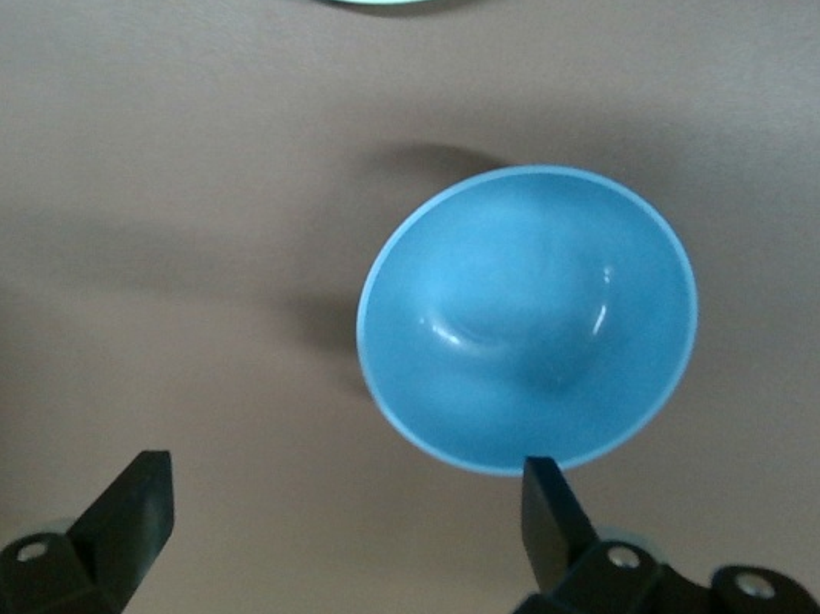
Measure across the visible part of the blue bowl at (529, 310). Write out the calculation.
Actual span ≈ 13.5 cm
Edge pixels: (358, 320), (696, 320)
Span in pixels = 696 - 358 = 338 px
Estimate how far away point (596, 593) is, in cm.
9.5
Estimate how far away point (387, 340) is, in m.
0.263
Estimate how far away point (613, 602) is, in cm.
9.2
